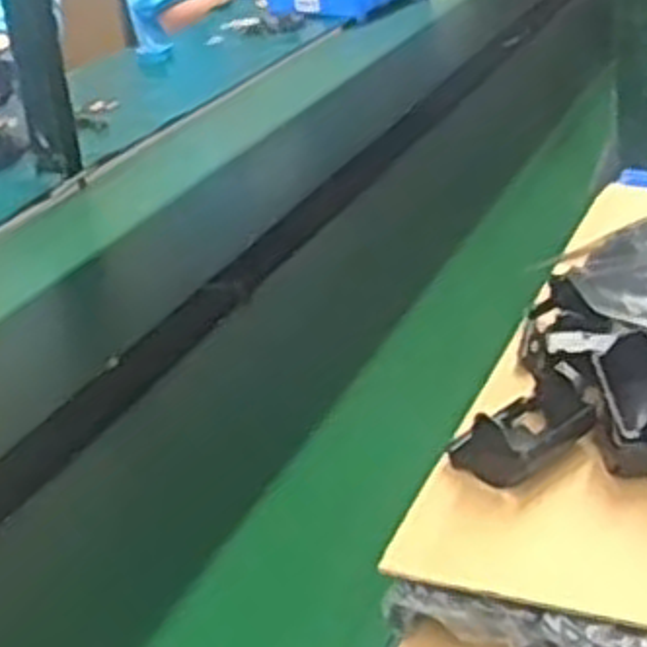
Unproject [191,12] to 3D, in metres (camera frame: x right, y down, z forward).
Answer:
(-0.259, -0.614, 2.369)

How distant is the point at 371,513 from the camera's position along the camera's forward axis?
77.3cm

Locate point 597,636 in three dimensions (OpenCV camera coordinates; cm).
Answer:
(11.9, 13.4, 53.0)

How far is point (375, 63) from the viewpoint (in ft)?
7.226

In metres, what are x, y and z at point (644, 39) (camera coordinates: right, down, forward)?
(0.285, -0.252, 1.049)

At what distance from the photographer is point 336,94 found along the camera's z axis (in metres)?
2.196

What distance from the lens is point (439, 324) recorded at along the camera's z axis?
2.951ft

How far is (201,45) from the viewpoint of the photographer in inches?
77.79

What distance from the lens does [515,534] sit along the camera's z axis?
581 mm

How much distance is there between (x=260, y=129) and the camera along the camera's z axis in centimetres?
217.0

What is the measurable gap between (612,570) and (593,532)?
27 millimetres

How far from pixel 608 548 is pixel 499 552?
0.053 metres

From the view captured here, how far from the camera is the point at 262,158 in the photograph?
2.174m

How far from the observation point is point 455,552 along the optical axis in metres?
0.572
